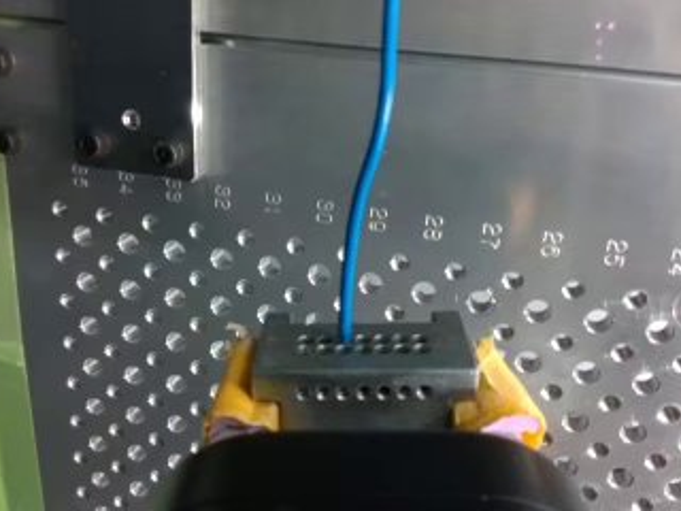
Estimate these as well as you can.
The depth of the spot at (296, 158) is 0.230 metres.
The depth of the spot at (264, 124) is 0.229 metres.
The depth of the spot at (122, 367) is 0.279 metres.
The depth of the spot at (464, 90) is 0.208 metres.
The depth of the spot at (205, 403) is 0.273 metres.
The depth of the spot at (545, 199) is 0.211 metres.
